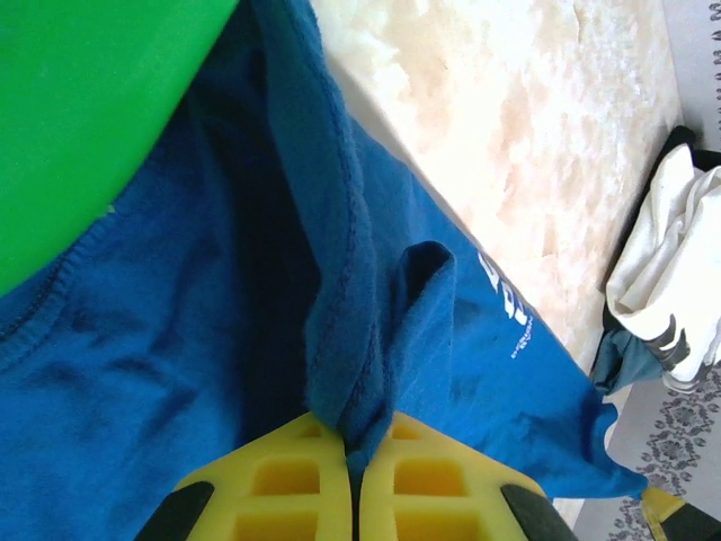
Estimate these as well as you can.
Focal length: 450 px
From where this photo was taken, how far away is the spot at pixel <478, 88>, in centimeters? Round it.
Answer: Looks like 26 cm.
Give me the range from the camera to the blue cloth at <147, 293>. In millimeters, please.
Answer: Close to 158 mm.
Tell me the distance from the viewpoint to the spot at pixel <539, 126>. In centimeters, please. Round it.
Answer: The depth is 31 cm.
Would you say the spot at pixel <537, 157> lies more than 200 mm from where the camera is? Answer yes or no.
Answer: yes
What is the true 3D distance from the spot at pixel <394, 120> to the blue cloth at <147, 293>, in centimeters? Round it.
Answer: Roughly 14 cm.
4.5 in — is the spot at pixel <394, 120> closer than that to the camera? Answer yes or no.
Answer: no
